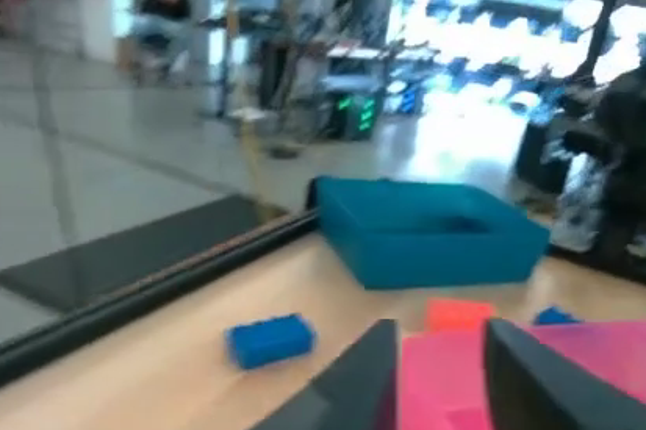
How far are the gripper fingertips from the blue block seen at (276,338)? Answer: 31.1 cm
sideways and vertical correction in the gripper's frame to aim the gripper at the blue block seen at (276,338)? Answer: left 10.4 cm, then down 14.3 cm
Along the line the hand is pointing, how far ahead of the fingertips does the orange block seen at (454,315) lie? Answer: 34.3 cm
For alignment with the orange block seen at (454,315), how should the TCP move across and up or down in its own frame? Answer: right 4.7 cm, then down 16.5 cm
